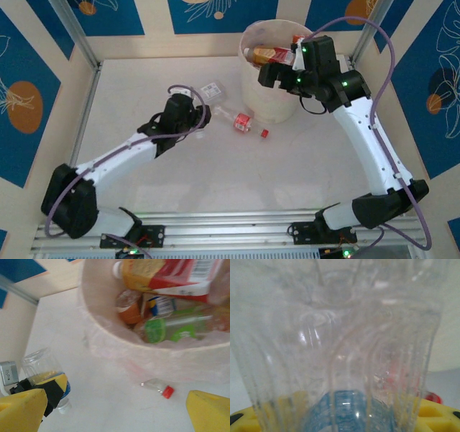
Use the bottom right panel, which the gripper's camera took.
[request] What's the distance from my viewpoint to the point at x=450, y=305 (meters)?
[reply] 0.183 m
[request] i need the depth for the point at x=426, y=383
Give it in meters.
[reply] 0.334 m
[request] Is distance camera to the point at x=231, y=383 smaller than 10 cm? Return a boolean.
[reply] false
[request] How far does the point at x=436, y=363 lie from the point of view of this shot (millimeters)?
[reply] 262 mm
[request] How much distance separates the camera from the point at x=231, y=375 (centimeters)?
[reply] 21.6 cm
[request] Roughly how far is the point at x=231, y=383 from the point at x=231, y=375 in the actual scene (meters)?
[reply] 0.013 m
